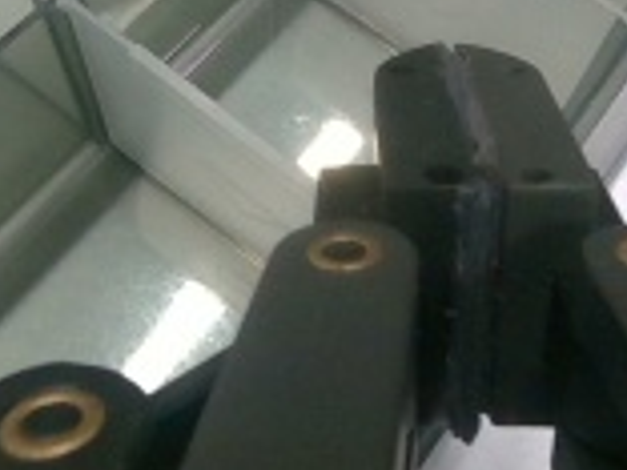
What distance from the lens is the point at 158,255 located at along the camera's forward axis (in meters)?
0.146

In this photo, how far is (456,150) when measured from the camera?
0.290ft

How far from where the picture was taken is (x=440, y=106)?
0.317ft

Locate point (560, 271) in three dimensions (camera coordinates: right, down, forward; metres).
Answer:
(0.023, 0.003, 0.081)

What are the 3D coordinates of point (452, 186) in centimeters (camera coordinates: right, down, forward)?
(1.3, -0.5, 8.3)

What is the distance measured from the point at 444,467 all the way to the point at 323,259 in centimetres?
7.0

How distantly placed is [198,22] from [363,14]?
0.099ft

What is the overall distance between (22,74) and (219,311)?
4.7cm

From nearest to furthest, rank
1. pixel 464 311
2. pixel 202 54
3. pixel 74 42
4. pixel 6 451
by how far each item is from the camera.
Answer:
pixel 6 451
pixel 464 311
pixel 74 42
pixel 202 54

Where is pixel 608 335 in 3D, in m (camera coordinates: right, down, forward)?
(0.024, 0.008, 0.069)

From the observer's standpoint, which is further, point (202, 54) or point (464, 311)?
point (202, 54)

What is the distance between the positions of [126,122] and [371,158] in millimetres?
43

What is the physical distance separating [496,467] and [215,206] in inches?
2.36

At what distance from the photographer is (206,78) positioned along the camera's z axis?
0.159 meters

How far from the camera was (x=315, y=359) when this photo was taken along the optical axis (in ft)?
0.211

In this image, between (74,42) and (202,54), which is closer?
(74,42)

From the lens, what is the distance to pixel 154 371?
0.456 ft

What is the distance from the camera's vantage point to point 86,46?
121mm

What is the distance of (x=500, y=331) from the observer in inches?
3.37

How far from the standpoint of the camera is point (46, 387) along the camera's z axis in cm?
6.5

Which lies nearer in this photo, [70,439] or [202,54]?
[70,439]

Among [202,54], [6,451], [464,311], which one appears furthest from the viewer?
[202,54]
